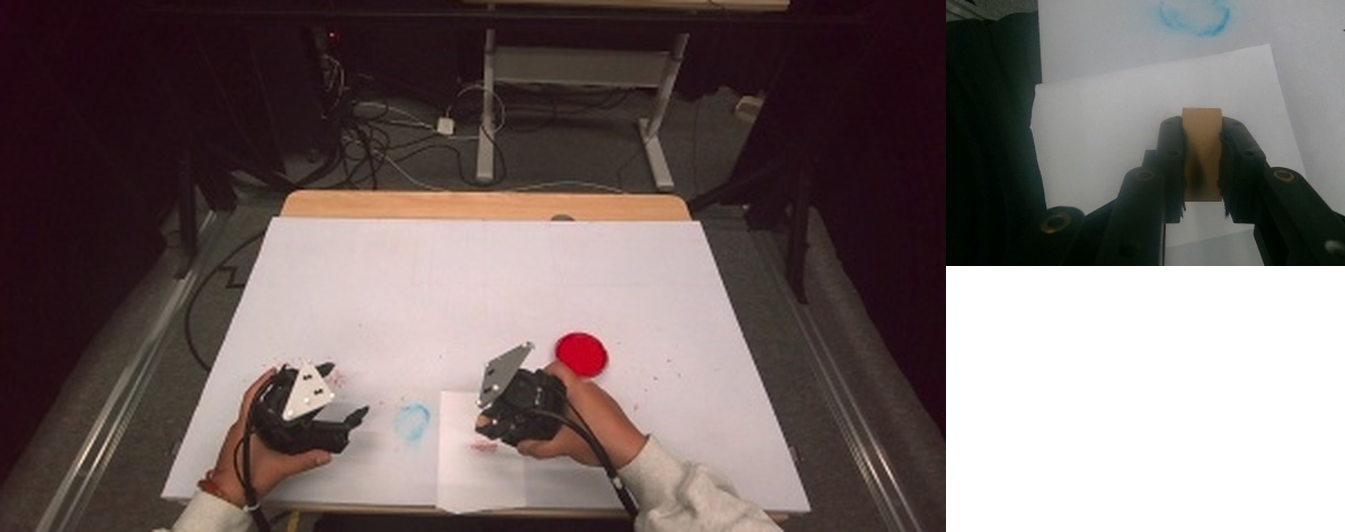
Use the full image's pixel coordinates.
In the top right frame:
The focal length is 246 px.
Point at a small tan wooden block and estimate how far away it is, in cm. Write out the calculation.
Pixel: (1201, 143)
Opposite edges: (1202, 108), (1202, 201)
Size in the image = 201 - 108 = 93 px
Actual size ≈ 3.7 cm
Distance = focal length × actual size / size in the image = 246 × 3.7 / 93 = 9.8 cm
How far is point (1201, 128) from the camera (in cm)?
10.0
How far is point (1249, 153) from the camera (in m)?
0.078
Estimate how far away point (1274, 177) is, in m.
0.072
